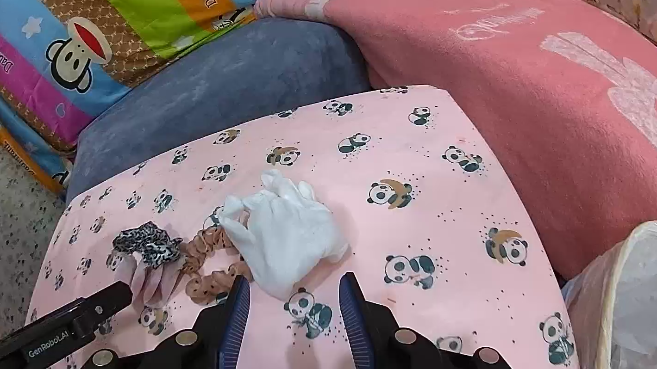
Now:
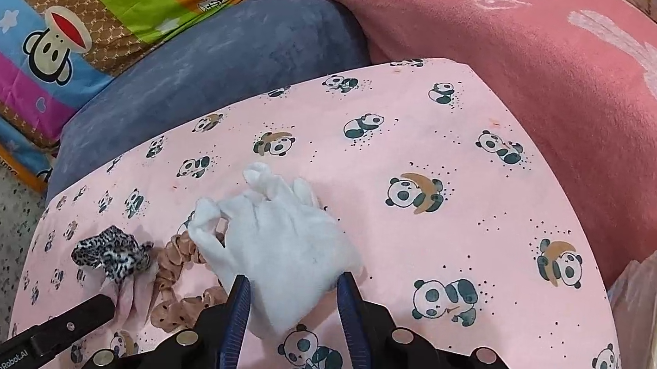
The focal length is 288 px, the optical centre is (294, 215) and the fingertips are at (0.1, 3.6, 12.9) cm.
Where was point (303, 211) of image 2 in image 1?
[305, 204]
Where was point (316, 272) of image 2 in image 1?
[314, 248]
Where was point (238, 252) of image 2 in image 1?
[258, 233]
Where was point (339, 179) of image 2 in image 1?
[333, 183]
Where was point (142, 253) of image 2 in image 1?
[175, 246]
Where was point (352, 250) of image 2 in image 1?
[341, 233]
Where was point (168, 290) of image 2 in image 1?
[194, 272]
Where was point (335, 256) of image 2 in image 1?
[328, 237]
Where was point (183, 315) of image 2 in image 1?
[214, 284]
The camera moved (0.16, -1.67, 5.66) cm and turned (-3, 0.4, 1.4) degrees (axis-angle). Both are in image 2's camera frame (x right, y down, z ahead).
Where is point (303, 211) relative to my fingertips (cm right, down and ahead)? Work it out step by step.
Match in image 1: (305, 204)
Lens distortion: small
With the camera's turn undone = (305, 204) rotated by (3, -0.4, -1.4) degrees = (303, 189)
Parallax in y = 189 − 211 = -22 px
Pixels from centre = 189 − 215 = -26 px
Depth = (focal length × move down − pixels from centre × move ahead) / parallax = (288 × (-1.67) − (-26) × 5.66) / (-22) = (-480.96 − (-147.16)) / (-22) = -333.8 / (-22) = 15.2 cm
Right of the camera = (x − centre x) × depth / focal length = (303 − 294) × 15.2 / 288 = 0.5 cm
Down from the camera = (y − centre y) × depth / focal length = (211 − 215) × 15.2 / 288 = -0.2 cm
Offset = (right, down, depth) − fingertips = (0.5, -0.2, 15.2) − (0.1, 3.6, 12.9) = (0.4, -3.8, 2.3) cm
Between the fingers? no
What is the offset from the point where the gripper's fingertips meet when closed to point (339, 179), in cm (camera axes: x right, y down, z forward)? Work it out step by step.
Match in image 1: (333, 183)
Lens distortion: small
With the camera's turn undone = (333, 183) rotated by (3, -0.4, -1.4) degrees = (330, 167)
Parallax in y = 167 − 179 = -12 px
Pixels from centre = 167 − 215 = -48 px
Depth = (focal length × move down − pixels from centre × move ahead) / parallax = (288 × (-1.67) − (-48) × 5.66) / (-12) = (-480.96 − (-271.68)) / (-12) = -209.28 / (-12) = 17.4 cm
Right of the camera = (x − centre x) × depth / focal length = (339 − 294) × 17.4 / 288 = 2.7 cm
Down from the camera = (y − centre y) × depth / focal length = (179 − 215) × 17.4 / 288 = -2.2 cm
Offset = (right, down, depth) − fingertips = (2.7, -2.2, 17.4) − (0.1, 3.6, 12.9) = (2.6, -5.8, 4.5) cm
Between the fingers? no
